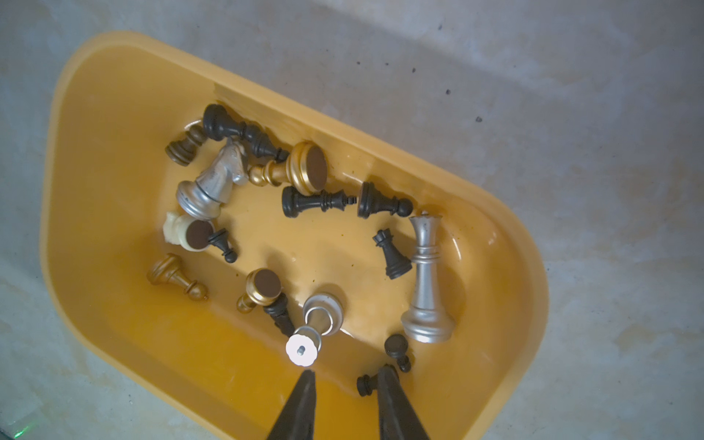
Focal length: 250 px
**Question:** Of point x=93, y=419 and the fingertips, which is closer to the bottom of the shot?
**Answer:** Point x=93, y=419

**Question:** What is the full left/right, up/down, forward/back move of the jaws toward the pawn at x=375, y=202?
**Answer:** Right by 15 millimetres; up by 35 millimetres; forward by 77 millimetres

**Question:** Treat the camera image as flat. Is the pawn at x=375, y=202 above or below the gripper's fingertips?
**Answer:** Above

